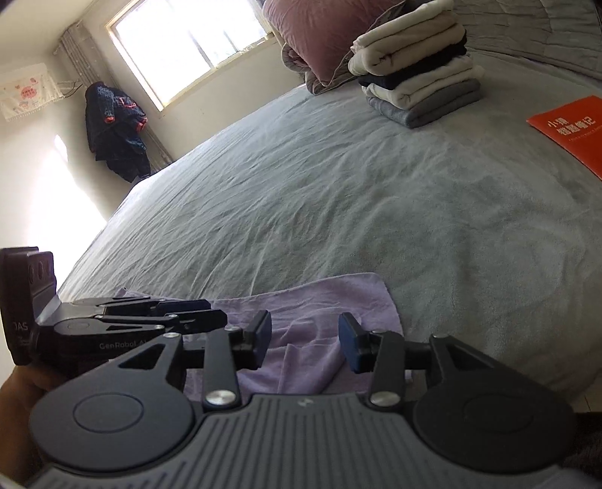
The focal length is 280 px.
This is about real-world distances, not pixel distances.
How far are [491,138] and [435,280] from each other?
209mm

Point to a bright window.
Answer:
(180, 41)

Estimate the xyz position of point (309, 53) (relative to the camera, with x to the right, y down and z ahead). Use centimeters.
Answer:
(1.8, -63.7, 75.0)

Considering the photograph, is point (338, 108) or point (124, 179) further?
point (124, 179)

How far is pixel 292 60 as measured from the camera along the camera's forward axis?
3.007 ft

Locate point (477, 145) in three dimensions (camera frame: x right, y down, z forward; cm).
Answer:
(19.4, -11.7, 25.4)

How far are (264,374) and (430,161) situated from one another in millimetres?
268

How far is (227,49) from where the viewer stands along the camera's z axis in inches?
84.95

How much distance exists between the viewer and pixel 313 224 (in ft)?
0.992

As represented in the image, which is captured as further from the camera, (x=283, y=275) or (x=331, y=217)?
(x=331, y=217)

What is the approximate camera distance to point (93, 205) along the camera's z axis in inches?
79.47

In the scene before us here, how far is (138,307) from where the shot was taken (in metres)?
0.218

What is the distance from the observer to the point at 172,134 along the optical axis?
253.1cm

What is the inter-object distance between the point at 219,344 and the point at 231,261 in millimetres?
258

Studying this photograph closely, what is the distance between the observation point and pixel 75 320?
153 millimetres

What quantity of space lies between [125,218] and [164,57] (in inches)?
81.90

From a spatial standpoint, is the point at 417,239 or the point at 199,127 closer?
the point at 417,239

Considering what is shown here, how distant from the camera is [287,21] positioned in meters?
0.738
